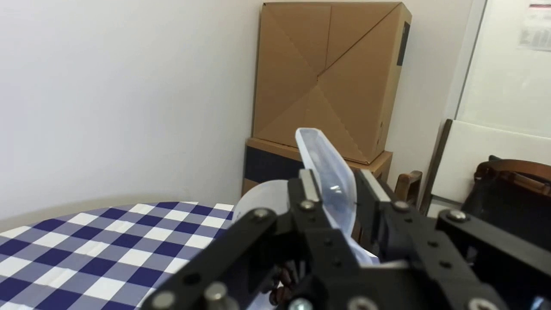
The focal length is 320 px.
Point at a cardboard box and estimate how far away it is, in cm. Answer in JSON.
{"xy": [332, 45], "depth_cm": 112.6}
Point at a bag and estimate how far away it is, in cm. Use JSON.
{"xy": [508, 201], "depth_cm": 103.0}
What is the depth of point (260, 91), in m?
1.297
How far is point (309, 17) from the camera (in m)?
1.137
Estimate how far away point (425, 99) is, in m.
1.209
